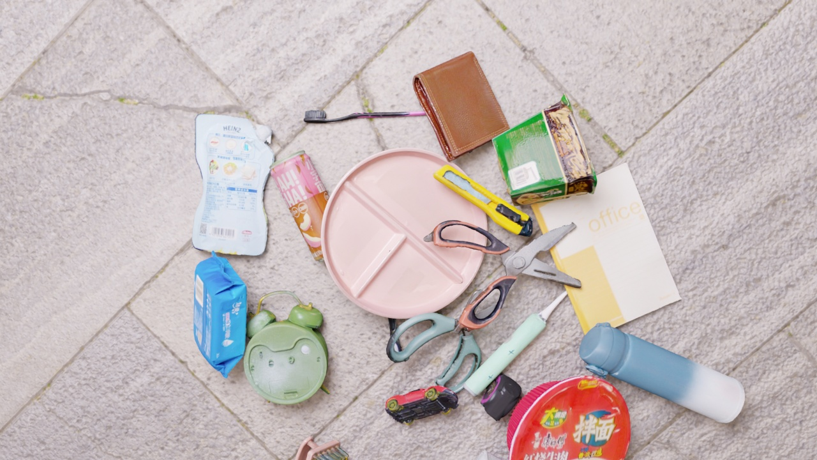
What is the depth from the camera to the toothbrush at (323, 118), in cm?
81.0
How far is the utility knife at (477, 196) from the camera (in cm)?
77.2
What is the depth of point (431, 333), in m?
0.798
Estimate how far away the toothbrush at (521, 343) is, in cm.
82.2
